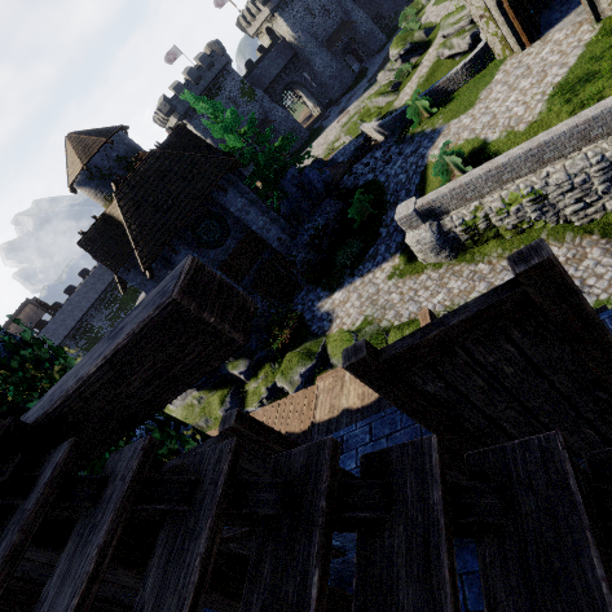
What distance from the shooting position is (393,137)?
23375 millimetres

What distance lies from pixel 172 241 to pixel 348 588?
61.5ft

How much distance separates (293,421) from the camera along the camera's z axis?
40.4 feet

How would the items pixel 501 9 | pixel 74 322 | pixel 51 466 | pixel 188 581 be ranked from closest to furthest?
pixel 188 581 → pixel 51 466 → pixel 501 9 → pixel 74 322

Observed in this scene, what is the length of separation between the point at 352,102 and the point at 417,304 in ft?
139

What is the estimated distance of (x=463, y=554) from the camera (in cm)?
387

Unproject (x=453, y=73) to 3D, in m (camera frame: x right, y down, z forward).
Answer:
(7.81, -12.35, 20.79)

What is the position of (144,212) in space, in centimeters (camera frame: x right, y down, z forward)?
(-796, -467, 2068)

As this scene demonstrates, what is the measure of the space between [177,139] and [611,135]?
28529mm

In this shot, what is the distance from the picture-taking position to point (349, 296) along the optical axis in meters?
20.7

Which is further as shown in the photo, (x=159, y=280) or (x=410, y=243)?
(x=159, y=280)

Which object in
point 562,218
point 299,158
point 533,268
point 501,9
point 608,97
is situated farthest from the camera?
point 299,158

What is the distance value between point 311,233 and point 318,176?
3.18 m

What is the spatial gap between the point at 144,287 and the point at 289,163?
49.7 feet

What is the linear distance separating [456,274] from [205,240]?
12786 mm

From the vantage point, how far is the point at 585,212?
1447 centimetres

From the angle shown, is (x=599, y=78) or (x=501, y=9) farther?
(x=501, y=9)

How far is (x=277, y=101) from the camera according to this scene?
200ft

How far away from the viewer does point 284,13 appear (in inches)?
2175

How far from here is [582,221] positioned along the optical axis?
48.3 ft

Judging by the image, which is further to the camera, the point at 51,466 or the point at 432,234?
the point at 432,234

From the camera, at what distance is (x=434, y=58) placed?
30.9 metres

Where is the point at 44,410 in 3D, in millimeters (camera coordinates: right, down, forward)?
(-1253, 496, 2098)
